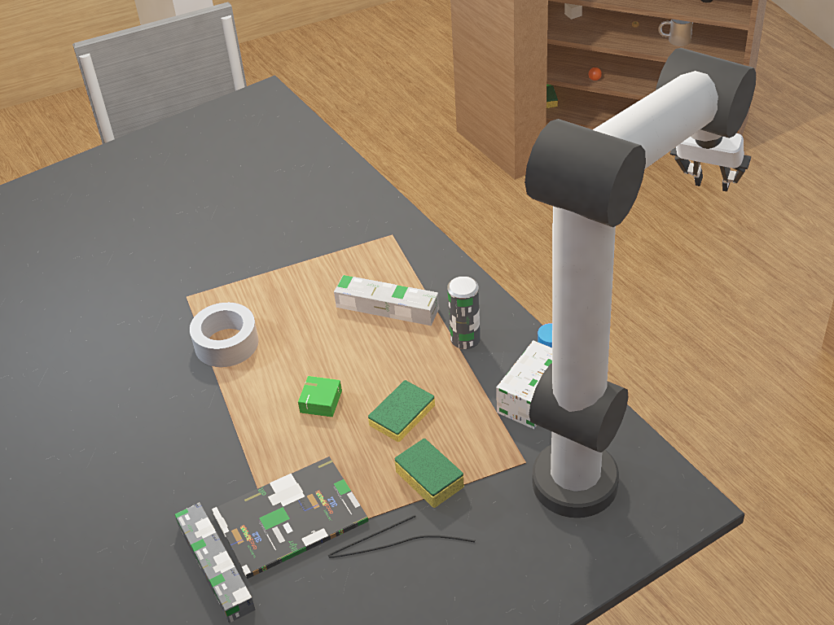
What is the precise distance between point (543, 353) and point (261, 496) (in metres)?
0.524

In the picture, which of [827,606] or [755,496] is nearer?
[827,606]

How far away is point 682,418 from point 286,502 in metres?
1.565

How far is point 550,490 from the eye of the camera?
74.07 inches

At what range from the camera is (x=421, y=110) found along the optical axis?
426.3 centimetres

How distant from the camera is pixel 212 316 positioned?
2.192 metres

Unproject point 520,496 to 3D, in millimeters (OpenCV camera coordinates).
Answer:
(164, 291, 1919)

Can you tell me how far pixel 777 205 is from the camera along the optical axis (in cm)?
378.5

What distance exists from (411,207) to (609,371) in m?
1.106

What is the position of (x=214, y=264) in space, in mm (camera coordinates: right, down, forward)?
(-392, -92, 2357)

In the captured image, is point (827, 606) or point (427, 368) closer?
point (427, 368)

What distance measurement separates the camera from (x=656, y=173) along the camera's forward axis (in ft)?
12.901

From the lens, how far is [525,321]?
7.205 feet

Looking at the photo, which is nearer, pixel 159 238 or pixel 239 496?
pixel 239 496

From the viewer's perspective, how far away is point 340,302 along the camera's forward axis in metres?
2.233

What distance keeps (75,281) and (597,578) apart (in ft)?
3.820

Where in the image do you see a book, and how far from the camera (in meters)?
(289, 517), 1.902 meters

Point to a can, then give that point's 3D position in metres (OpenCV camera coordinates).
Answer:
(463,312), at (0.080, 0.001, 2.083)

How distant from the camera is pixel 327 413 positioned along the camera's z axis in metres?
2.052
